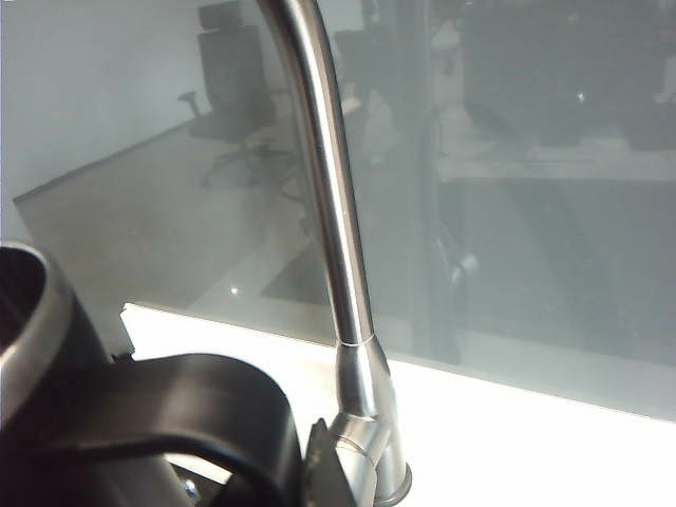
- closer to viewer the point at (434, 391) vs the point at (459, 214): point at (459, 214)
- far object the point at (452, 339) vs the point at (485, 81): point at (452, 339)
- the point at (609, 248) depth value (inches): 11
